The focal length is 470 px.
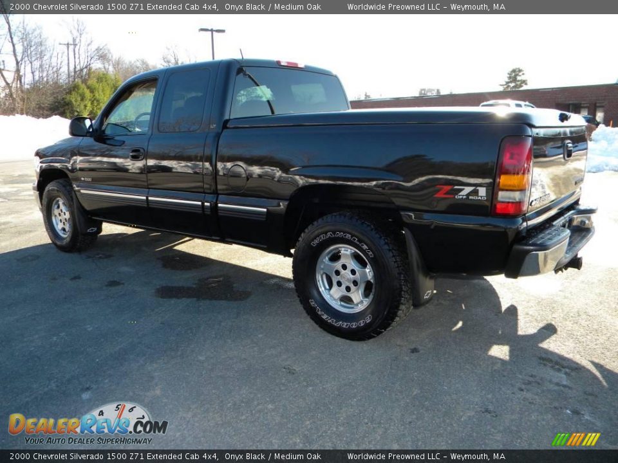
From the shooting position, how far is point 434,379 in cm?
277

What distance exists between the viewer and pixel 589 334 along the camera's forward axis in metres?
3.27

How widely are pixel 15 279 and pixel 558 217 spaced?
192 inches

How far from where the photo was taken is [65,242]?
5434mm

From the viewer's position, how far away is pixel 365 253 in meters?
3.10

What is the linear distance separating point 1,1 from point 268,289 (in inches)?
1352

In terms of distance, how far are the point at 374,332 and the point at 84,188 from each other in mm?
3672

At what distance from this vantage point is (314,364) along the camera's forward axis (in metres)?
2.95

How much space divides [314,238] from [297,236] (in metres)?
0.41

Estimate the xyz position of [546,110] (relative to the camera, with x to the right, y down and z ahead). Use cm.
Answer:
(160, -82, 314)

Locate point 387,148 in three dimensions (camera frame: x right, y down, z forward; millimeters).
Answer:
(484, -512, 2877)

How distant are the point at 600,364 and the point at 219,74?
348 cm

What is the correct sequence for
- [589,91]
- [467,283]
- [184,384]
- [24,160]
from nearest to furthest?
[184,384], [467,283], [24,160], [589,91]

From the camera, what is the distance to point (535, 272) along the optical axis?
8.79 ft

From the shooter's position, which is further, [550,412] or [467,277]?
[467,277]

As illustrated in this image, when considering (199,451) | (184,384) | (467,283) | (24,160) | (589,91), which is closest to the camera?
(199,451)

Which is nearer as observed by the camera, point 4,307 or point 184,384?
point 184,384

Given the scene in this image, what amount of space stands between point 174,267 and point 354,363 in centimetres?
265

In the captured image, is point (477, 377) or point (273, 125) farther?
point (273, 125)

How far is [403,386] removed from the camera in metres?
2.70

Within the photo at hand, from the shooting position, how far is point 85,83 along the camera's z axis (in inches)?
1563

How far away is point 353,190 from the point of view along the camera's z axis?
312cm

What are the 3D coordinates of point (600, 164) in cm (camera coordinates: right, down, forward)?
(826, -191, 1319)
